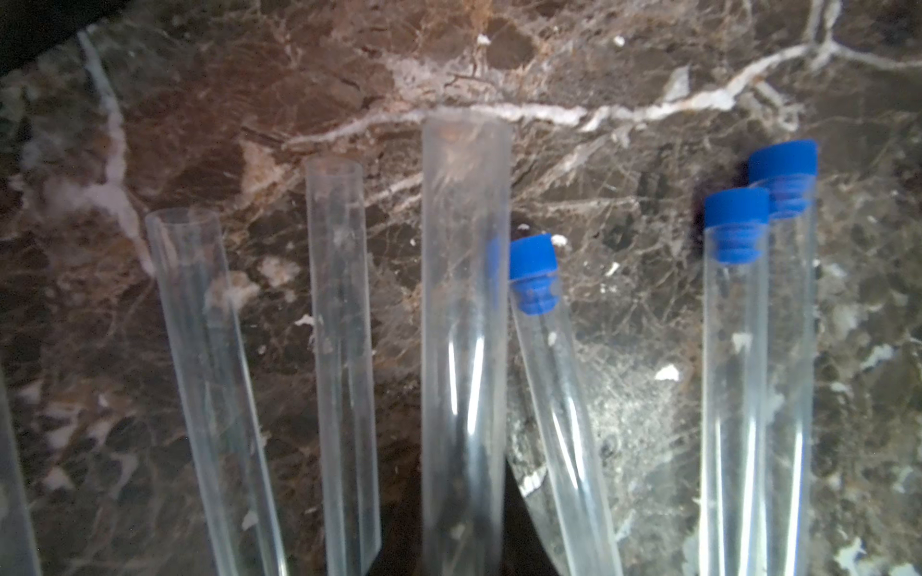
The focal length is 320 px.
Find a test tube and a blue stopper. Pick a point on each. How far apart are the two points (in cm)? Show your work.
Test tube: at (184, 231), depth: about 8.9 cm
Blue stopper: at (737, 207), depth: about 9.7 cm
Gap in the image plane: about 16.0 cm
Depth gap = 9.7 - 8.9 = 0.8 cm
Distance = sqrt(gap in the image plane^2 + depth gap^2) = sqrt(16.0^2 + 0.8^2) = 16.0 cm
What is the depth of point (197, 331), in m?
0.091
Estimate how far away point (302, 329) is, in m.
0.095
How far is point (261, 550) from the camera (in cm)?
9.1
